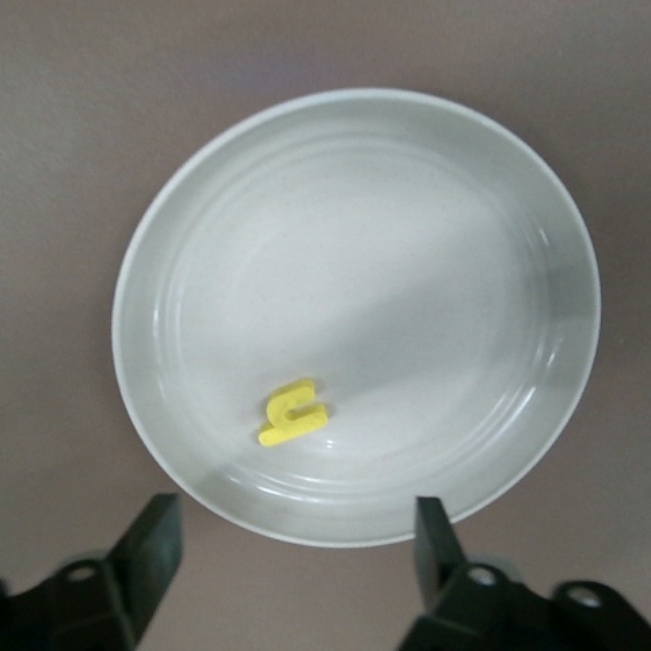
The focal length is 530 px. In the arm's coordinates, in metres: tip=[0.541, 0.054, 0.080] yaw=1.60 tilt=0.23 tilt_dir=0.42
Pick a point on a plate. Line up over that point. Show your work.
Plate: at (369, 243)
Where the gripper would land: (294, 404)
Offset right in the picture ~ 0.034 m
Offset up in the picture ~ 0.072 m
Picture right, in the arm's axes = (cos(yaw), sin(yaw)) = (cos(1.60), sin(1.60)) = (-0.029, 1.000)
Picture up, in the arm's axes = (-sin(yaw), cos(yaw)) = (-1.000, -0.029)
Move = offset right * picture right + offset up * picture up = 0.034 * (-0.029, 1.000) + 0.072 * (-1.000, -0.029) = (-0.073, 0.032) m
New position = tip + move = (0.541, 0.054) + (-0.073, 0.032) = (0.468, 0.086) m
Length of the move = sqrt((-0.073)**2 + 0.032**2) = 0.080 m
Lined up before moving (within 0.02 m)? 0.080 >= 0.02, so no
